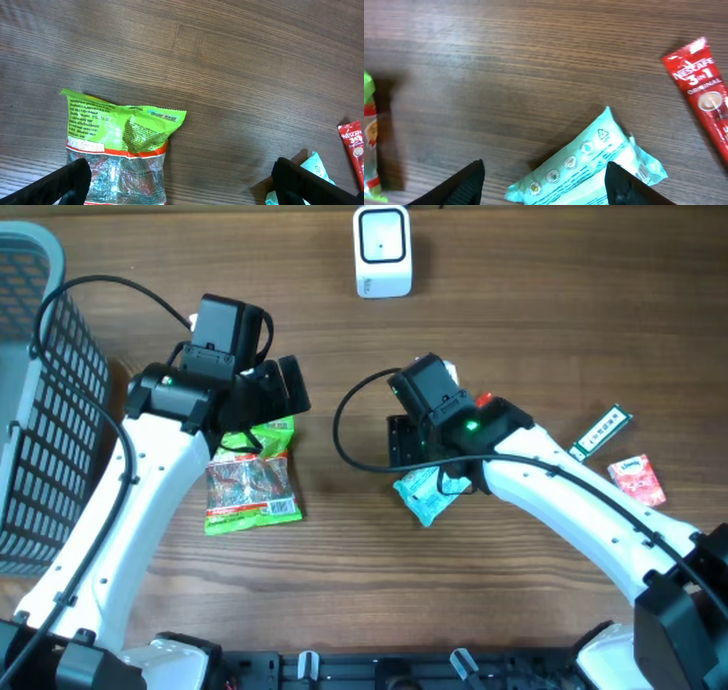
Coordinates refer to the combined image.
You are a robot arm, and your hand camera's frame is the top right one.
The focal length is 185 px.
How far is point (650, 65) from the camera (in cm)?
17.3
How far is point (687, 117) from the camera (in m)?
0.171
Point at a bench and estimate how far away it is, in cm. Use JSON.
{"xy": [506, 57], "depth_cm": 19.0}
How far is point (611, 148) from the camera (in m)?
0.154
